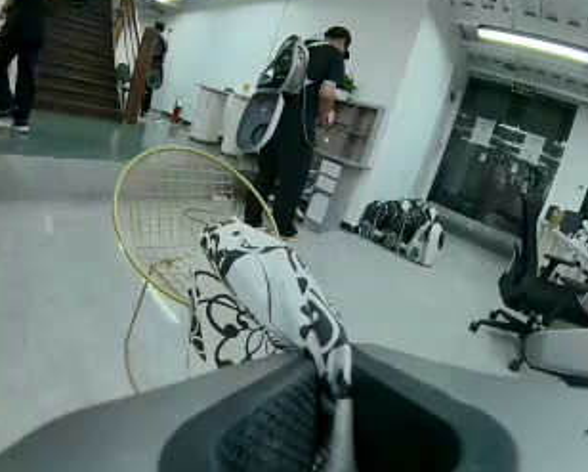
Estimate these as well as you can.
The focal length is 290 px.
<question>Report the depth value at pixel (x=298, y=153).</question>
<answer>1.85 m</answer>
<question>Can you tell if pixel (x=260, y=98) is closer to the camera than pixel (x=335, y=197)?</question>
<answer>yes</answer>
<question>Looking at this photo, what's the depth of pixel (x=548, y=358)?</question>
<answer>0.13 m</answer>
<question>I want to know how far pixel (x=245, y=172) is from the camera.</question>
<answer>2.78 m</answer>
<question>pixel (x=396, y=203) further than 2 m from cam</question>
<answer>yes</answer>
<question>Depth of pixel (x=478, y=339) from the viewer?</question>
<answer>1.58 m</answer>
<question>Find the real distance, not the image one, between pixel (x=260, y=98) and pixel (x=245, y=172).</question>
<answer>1.10 m</answer>
